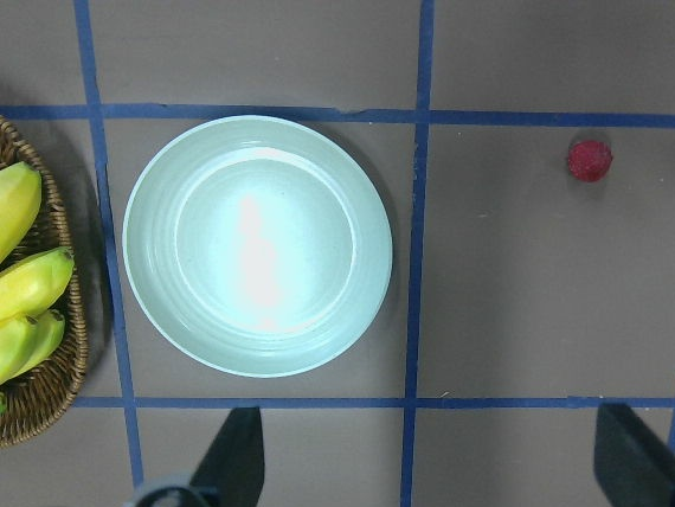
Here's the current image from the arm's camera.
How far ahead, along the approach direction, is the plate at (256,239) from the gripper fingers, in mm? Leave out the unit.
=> 269
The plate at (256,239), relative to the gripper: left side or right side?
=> left
